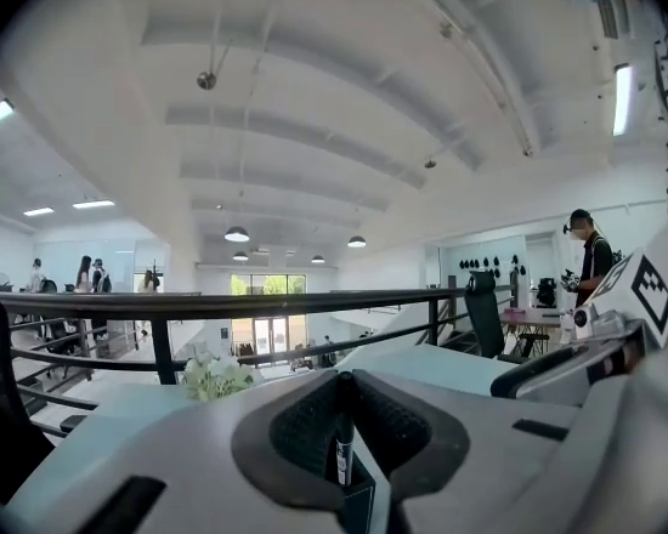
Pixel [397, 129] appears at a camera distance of 291 cm.
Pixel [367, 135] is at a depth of 316 cm.
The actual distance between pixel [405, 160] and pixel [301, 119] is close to 240 cm.
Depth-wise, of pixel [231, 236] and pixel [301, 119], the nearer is pixel [301, 119].
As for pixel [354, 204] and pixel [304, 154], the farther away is pixel [354, 204].
